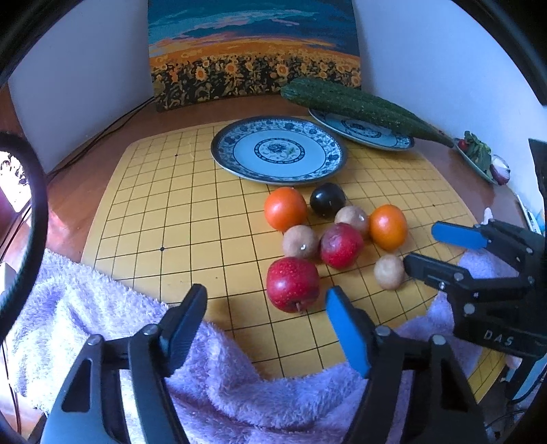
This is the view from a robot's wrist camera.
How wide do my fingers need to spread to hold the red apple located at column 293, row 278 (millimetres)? 29
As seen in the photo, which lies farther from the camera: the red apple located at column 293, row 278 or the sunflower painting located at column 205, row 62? sunflower painting
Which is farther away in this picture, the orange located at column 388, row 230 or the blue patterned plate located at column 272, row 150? blue patterned plate
